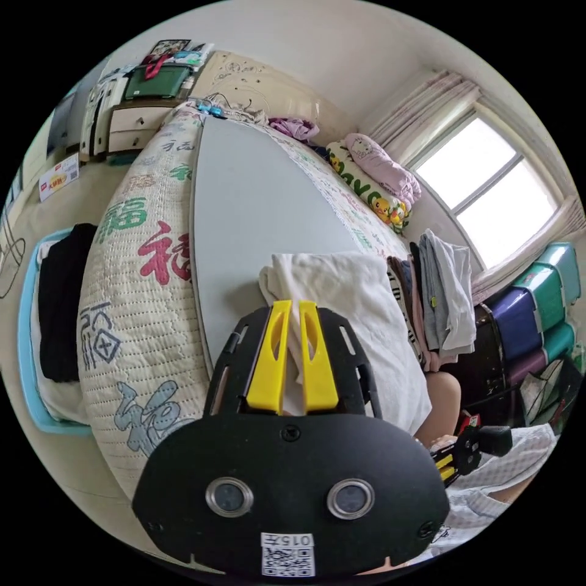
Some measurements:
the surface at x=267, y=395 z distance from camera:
0.062 m.
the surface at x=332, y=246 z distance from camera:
0.389 m.
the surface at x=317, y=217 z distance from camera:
0.443 m.
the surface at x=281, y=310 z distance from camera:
0.112 m.
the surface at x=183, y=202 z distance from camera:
0.248 m.
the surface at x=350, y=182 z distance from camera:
1.183 m.
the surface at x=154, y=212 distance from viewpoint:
0.202 m.
